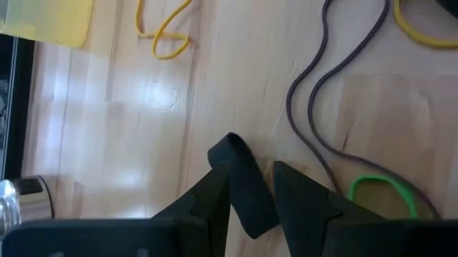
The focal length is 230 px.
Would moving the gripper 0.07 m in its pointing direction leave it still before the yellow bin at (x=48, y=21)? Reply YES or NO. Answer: YES
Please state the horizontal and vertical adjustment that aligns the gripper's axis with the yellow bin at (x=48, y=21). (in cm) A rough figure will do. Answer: You'd move 19 cm to the left and 8 cm up.
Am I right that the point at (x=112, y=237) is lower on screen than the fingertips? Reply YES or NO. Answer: YES.
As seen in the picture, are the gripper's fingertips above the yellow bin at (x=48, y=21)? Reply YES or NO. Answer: NO.
